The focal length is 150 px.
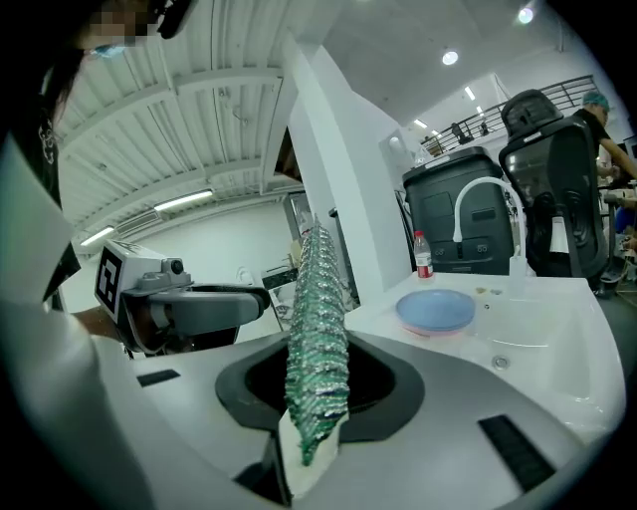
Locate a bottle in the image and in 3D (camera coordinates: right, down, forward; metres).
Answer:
[422,256], at (0.401, 0.002, 0.534)

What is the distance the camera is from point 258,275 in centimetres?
370.1

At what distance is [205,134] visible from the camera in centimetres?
141.3

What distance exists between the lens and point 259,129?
1.744 metres

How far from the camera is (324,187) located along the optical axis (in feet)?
5.044

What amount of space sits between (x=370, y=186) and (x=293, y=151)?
2.416 metres

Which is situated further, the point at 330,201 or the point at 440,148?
the point at 440,148

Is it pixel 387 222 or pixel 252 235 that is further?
pixel 252 235

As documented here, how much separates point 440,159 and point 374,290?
0.727 meters

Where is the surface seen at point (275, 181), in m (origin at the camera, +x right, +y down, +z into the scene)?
(-1.070, -1.705, 3.164)

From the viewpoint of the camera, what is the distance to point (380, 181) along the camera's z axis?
0.656 meters

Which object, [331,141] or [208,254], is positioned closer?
[331,141]

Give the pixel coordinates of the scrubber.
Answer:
(318, 298)

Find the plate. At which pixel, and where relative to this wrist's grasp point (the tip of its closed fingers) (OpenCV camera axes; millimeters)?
[435,311], offset (379, 129, 301)

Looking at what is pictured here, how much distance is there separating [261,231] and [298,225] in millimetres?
1794

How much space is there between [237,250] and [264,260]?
0.742 metres

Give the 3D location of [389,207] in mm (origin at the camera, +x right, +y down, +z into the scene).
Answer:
(329, -234, 674)

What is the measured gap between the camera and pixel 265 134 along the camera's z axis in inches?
68.40

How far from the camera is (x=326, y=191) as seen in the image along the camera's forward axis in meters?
1.550

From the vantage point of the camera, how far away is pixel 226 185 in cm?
289.0
